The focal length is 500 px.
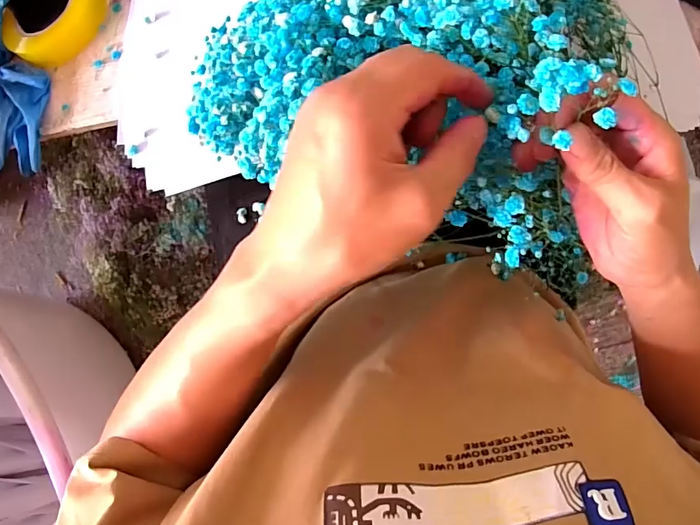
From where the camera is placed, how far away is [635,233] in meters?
0.222

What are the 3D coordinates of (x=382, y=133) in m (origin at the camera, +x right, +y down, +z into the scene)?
(0.013, -0.052, 0.195)

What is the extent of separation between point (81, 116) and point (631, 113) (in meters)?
0.508

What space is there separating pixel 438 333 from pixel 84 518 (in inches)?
9.94

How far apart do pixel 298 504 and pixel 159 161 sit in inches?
14.00

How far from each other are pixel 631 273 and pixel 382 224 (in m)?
0.156

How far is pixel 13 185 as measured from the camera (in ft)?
3.680

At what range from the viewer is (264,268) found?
221 millimetres

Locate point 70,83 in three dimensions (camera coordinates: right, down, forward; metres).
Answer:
(-0.316, -0.203, 0.470)

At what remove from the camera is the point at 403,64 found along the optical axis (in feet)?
0.665

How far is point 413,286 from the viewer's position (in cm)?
35.2

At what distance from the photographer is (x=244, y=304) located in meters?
0.229

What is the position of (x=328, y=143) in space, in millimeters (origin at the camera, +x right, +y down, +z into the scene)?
(-9, -48, 199)

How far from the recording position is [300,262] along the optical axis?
0.212 m

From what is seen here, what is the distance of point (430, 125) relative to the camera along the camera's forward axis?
238mm

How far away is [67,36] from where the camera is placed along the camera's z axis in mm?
435
